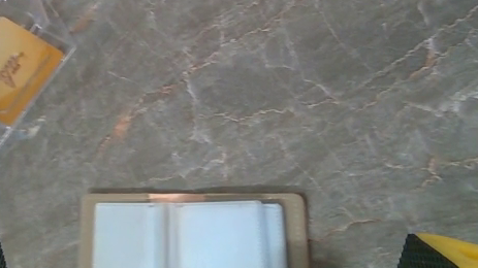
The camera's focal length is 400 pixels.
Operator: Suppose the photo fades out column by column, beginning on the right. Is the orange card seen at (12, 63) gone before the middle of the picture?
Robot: no
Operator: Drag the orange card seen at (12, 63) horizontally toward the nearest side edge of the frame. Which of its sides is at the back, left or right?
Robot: right
